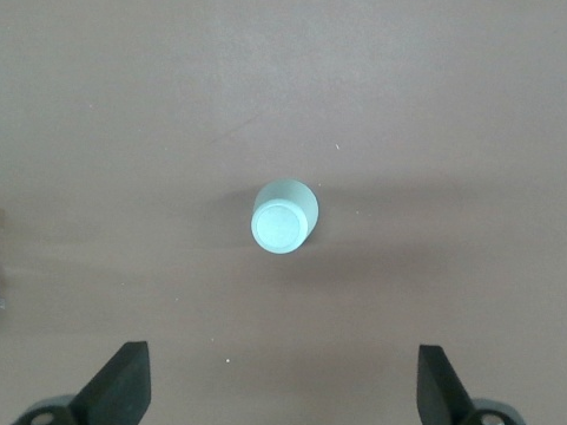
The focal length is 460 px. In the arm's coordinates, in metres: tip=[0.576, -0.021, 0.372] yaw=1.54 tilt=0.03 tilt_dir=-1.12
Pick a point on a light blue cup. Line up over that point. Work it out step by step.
Light blue cup: pixel (285, 208)
Going straight down, the gripper lands at: (313, 202)
Offset right in the picture: about -0.026 m
Offset up in the picture: about 0.005 m
Picture right, in the arm's axes = (cos(yaw), sin(yaw)) = (cos(1.54), sin(1.54)) = (0.031, 1.000)
Picture up, in the arm's axes = (-sin(yaw), cos(yaw)) = (-1.000, 0.031)
Move = offset right * picture right + offset up * picture up = -0.026 * (0.031, 1.000) + 0.005 * (-1.000, 0.031) = (-0.006, -0.026) m
New position = tip + move = (0.576, -0.021) + (-0.006, -0.026) = (0.570, -0.047) m
Length of the move = sqrt((-0.006)^2 + (-0.026)^2) = 0.027 m
Lined up before the move (within 0.02 m)? 0.027 >= 0.02, so no
